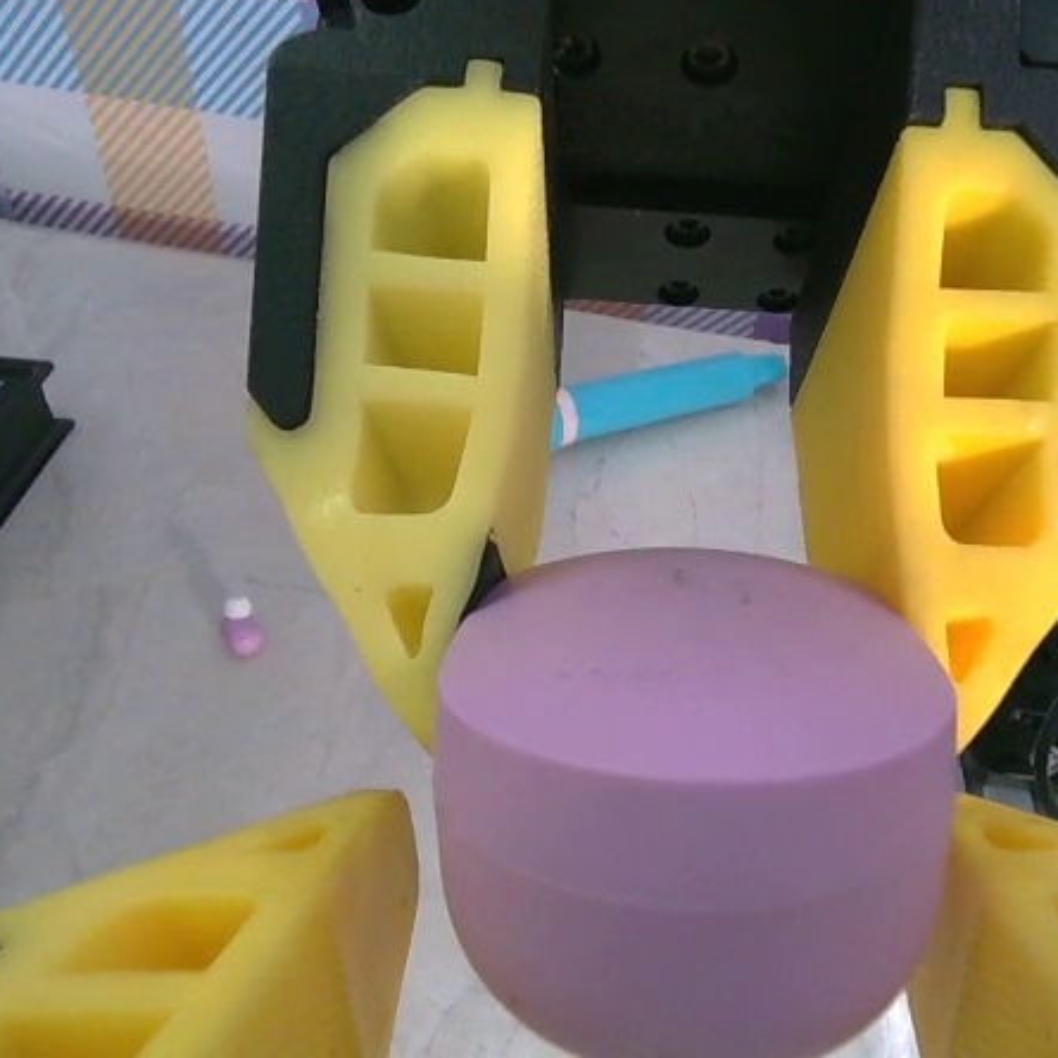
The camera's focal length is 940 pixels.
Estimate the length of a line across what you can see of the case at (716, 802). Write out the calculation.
Real span ~ 3.9 cm
Edges: (436, 802), (954, 802)
Apparent span = 954 - 436 = 518 px
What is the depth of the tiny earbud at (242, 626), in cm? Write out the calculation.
Real span ~ 2.7 cm
Edges: (242, 597), (242, 657)
Apparent span = 657 - 597 = 60 px
Depth = focal length * real span / apparent span = 940 * 2.7 / 60 = 42.3 cm
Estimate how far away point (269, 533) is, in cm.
48.2
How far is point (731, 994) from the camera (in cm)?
6.3
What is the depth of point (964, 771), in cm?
41.9
